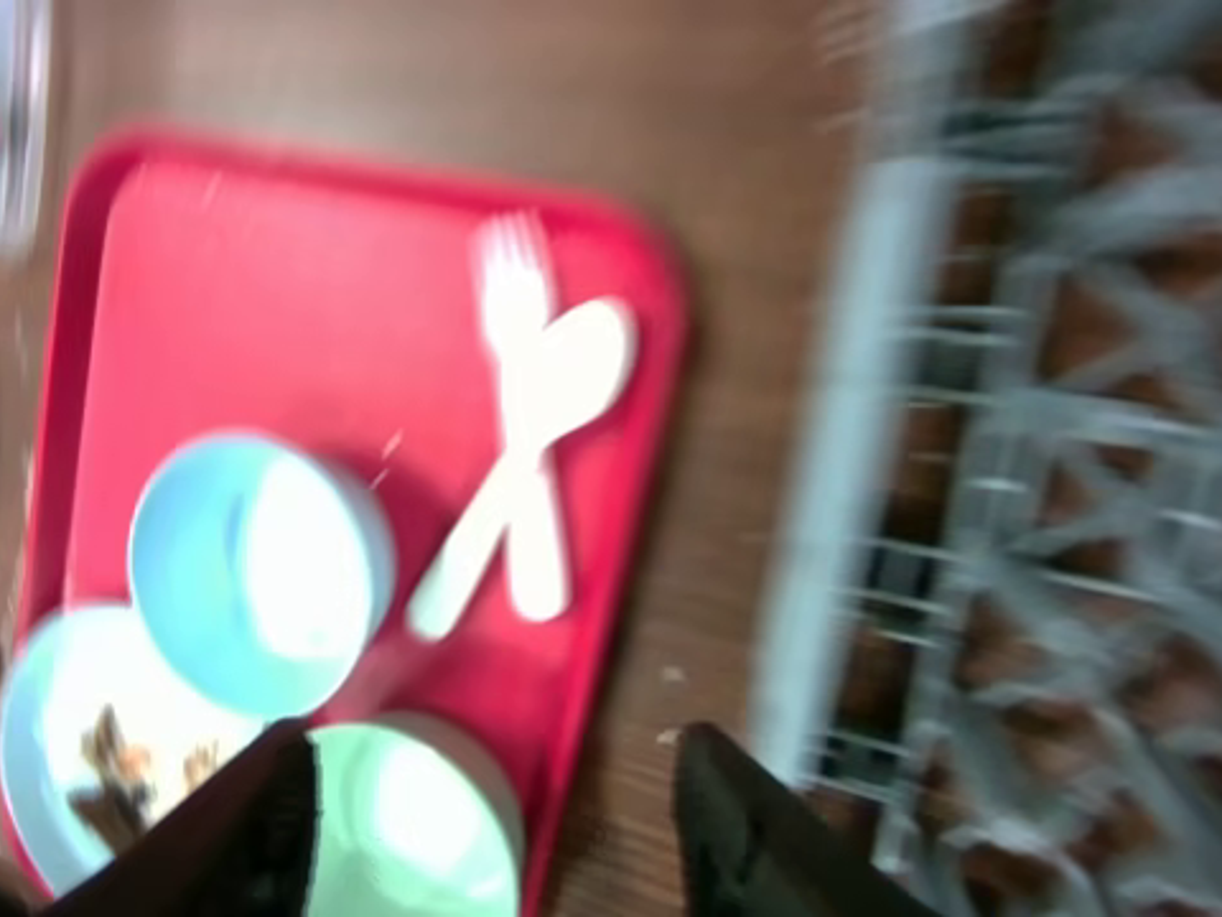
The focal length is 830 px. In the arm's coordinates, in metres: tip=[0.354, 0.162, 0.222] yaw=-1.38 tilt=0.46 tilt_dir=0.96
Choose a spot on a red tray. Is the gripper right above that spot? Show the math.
Red tray: pixel (266, 309)
Going straight down, the gripper lands at: (698, 491)
Error right in the picture ~ -0.193 m
Error up in the picture ~ 0.072 m
Picture right, in the arm's axes = (cos(yaw), sin(yaw)) = (cos(-1.38), sin(-1.38)) = (0.190, -0.982)
Picture up, in the arm's axes = (-sin(yaw), cos(yaw)) = (0.982, 0.190)
Move = error right * picture right + error up * picture up = -0.193 * (0.190, -0.982) + 0.072 * (0.982, 0.190) = (0.034, 0.203) m
New position = tip + move = (0.354, 0.162) + (0.034, 0.203) = (0.388, 0.365) m
Length of the move = sqrt(0.034**2 + 0.203**2) = 0.206 m
Lined up (within 0.02 m)? 0.206 >= 0.02, so no
